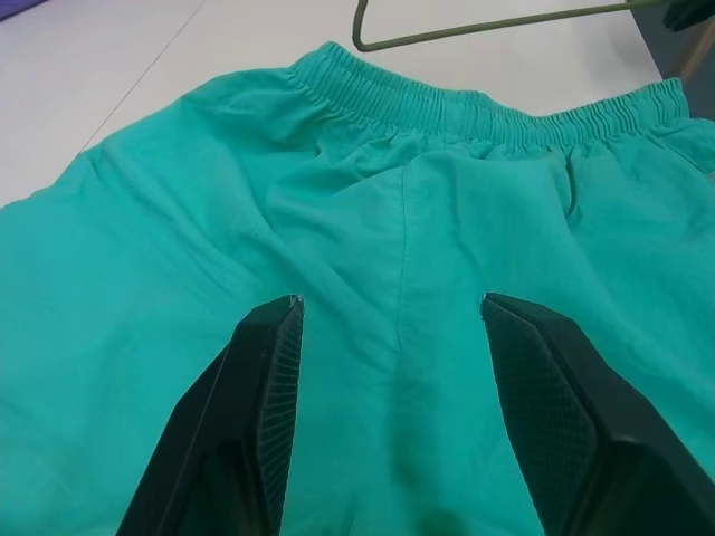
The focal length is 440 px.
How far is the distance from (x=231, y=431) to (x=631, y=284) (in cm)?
18.2

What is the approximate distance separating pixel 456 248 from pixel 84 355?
6.21 inches

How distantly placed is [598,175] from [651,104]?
6.1 centimetres

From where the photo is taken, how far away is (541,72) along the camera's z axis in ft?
1.05

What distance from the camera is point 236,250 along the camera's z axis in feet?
0.65

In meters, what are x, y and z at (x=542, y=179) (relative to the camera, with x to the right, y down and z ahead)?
(0.084, -0.041, 0.198)

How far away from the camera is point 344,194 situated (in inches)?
8.38

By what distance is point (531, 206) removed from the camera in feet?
0.60

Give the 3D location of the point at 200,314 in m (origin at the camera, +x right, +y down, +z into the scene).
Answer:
(-0.065, 0.019, 0.183)

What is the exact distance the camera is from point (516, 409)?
8.5cm

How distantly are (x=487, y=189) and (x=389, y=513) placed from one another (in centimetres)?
13.3

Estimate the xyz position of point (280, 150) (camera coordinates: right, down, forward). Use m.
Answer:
(-0.043, -0.068, 0.251)

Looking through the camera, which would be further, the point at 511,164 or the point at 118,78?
the point at 118,78

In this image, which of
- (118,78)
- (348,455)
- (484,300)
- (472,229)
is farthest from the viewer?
(118,78)

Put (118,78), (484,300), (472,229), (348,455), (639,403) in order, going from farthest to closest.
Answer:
(118,78)
(472,229)
(348,455)
(484,300)
(639,403)

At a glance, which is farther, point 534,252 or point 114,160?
point 114,160

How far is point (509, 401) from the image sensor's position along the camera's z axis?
0.09 m

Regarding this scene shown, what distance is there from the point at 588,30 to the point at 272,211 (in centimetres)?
31.5

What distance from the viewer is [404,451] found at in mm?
149

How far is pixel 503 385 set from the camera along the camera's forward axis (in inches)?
3.65

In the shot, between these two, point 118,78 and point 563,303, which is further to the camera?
point 118,78

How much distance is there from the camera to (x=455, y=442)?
0.491 ft

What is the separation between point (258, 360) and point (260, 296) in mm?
115
